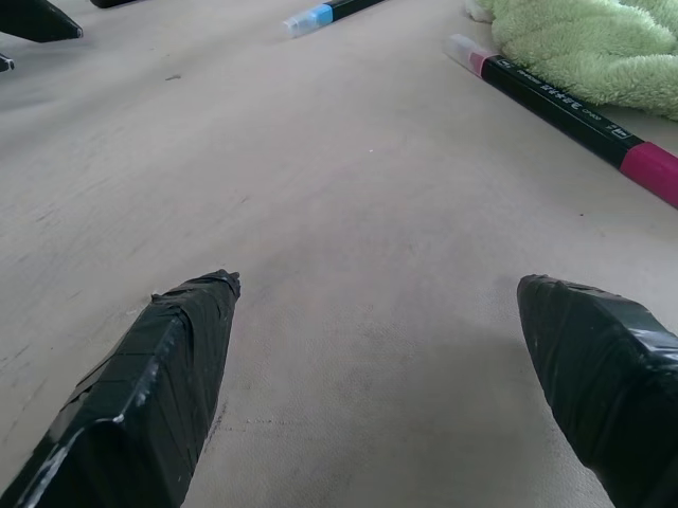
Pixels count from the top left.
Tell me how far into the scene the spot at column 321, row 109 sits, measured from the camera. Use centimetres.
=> 18.4 centimetres
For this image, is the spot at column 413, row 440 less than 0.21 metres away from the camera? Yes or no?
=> yes
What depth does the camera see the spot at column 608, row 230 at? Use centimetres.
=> 12.6 centimetres
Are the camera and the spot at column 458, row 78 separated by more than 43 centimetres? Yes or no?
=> no
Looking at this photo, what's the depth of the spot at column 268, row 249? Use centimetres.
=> 13.3 centimetres
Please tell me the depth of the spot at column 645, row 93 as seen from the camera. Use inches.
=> 5.8 inches
